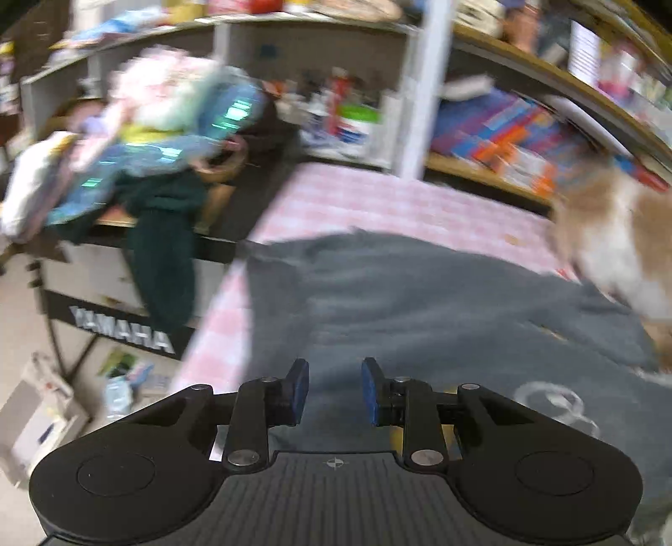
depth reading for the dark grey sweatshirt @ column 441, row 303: 30.0 cm.
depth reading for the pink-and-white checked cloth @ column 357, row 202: 47.5 cm.
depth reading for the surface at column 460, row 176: 59.3 cm.
